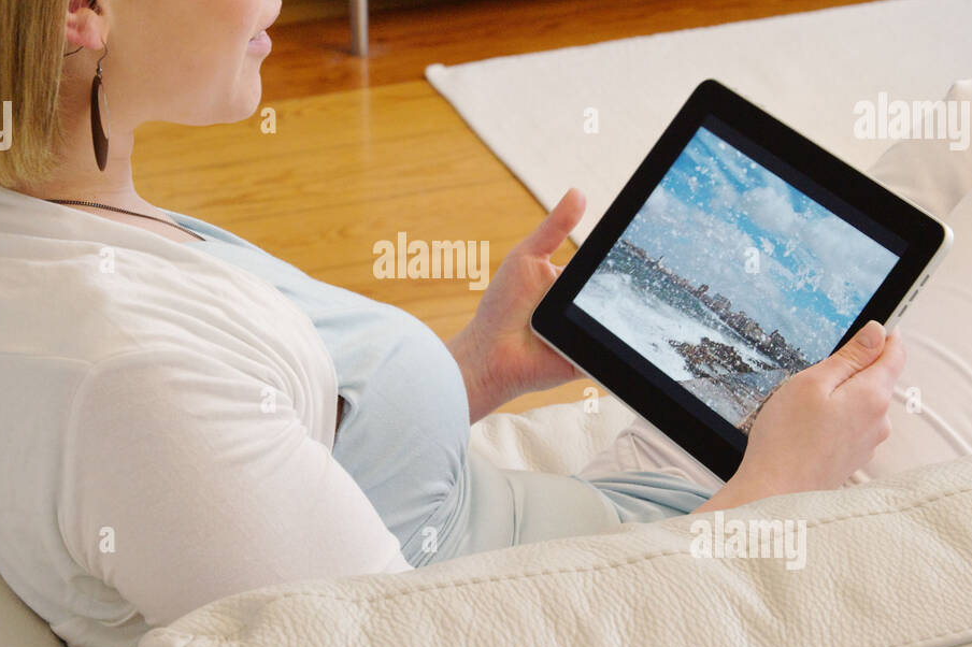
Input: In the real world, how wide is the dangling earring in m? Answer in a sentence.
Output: A grasp on the dangling earring requires a jaw opening of about 0.01 m.
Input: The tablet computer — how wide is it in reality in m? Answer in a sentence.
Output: From the image, the width of the tablet computer is estimated at 0.17 m.
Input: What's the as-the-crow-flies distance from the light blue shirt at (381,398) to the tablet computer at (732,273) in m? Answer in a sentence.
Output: The 3D distance between the light blue shirt at (381,398) and the tablet computer at (732,273) comes to 0.28 m.
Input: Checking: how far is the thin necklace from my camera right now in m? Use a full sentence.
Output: The distance between the camera and the thin necklace comes out to 1.37 m.
